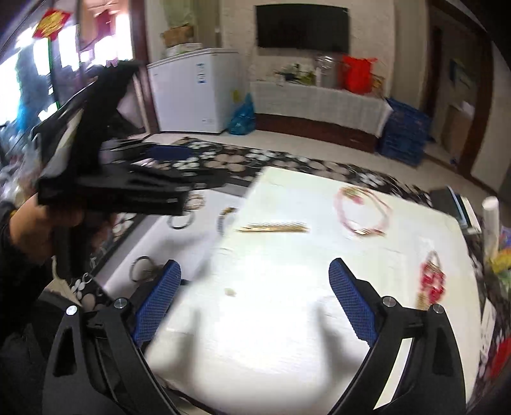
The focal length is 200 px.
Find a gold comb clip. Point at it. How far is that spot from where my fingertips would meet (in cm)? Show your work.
Where the fingertips would meet: at (254, 263), depth ≈ 12.9 cm
Gold comb clip: at (295, 226), depth ≈ 19.8 cm
Ahead = object depth - fingertip depth = 19.8 - 12.9 = 6.9 cm
Right of the fingertips ≈ 4.3 cm
Down from the fingertips ≈ -1.9 cm
Straight-line distance = √(ahead² + right² + down²) = √(6.9² + 4.3² + (-1.9)²) = 8.3 cm
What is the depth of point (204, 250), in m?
0.291
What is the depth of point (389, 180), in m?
0.418
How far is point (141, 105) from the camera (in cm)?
175.4
